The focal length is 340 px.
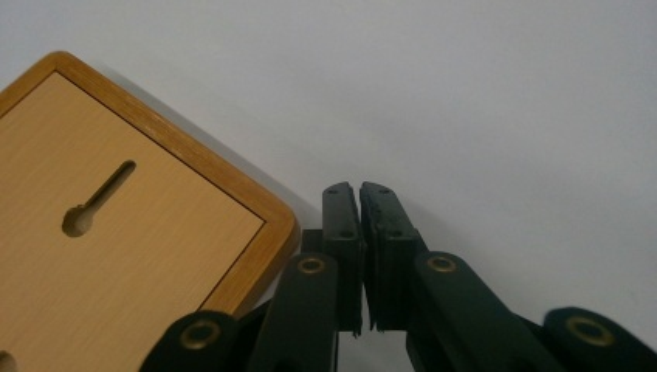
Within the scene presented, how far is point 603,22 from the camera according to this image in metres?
0.161

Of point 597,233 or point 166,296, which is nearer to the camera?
point 166,296

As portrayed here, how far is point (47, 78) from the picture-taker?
0.422ft

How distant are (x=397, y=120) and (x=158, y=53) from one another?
0.116 m

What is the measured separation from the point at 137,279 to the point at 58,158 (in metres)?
0.054

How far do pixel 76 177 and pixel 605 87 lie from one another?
0.217 metres

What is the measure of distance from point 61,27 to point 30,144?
0.082 metres

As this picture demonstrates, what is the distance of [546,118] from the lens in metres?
0.145

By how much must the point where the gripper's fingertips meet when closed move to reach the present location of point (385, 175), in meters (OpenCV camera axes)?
(0.014, -0.010, 0.025)

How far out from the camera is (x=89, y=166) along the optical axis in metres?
0.117

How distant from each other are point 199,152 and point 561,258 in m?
0.139

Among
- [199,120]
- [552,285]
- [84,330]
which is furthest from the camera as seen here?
[199,120]

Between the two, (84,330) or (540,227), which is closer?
(84,330)

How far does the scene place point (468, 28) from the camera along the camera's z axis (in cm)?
16.1

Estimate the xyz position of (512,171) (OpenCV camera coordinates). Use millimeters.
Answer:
(75, -6, 137)

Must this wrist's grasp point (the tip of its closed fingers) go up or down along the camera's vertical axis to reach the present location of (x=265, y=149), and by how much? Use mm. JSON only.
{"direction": "up", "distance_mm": 22}

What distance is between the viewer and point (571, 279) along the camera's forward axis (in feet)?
0.403

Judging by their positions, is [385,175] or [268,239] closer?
[268,239]

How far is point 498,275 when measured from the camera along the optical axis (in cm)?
12.4

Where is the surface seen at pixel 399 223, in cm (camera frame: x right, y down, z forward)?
(1.7, 0.9, 7.9)

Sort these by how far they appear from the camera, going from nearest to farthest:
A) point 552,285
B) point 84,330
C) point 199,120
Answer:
1. point 84,330
2. point 552,285
3. point 199,120

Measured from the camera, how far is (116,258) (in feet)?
0.352

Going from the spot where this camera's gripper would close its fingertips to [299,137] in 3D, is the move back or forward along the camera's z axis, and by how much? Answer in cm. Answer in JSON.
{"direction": "forward", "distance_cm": 3.1}

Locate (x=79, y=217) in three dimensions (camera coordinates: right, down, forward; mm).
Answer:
(-83, 11, 112)

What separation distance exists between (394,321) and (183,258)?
2.73 inches

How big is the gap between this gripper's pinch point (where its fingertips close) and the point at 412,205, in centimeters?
3.2

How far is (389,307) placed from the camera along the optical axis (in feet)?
0.242
